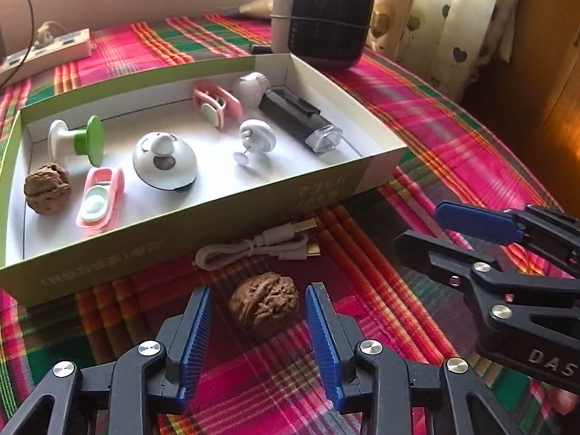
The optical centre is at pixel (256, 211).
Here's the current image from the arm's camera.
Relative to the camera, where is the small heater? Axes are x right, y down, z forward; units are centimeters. (7.0, -21.8, 26.1)
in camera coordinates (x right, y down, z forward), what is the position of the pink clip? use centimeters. (-7.5, -0.5, 12.7)
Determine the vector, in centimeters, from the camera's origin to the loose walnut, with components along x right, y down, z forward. (0.2, 3.5, 11.0)
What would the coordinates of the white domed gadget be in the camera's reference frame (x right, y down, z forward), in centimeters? (-5.1, -2.9, 15.5)
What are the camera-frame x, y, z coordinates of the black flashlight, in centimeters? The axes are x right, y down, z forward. (2.9, -6.7, 20.0)
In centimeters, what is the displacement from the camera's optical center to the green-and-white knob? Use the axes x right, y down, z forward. (-11.1, -4.8, 15.3)
